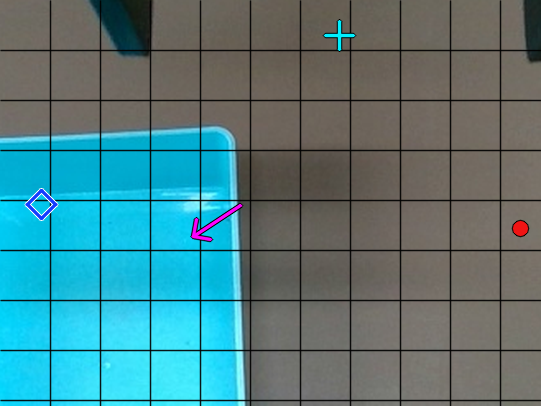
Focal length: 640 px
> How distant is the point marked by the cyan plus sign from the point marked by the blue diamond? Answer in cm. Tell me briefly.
Around 30.9 cm.
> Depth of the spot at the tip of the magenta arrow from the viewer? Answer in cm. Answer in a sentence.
That's 55.1 cm.
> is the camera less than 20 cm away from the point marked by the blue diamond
no
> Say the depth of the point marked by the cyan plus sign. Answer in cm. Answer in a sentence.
The camera is 60.6 cm from the point marked by the cyan plus sign.
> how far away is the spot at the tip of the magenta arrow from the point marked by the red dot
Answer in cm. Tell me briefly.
28.4 cm or so.
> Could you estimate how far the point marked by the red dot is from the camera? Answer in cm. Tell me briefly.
About 54.9 cm from the camera.
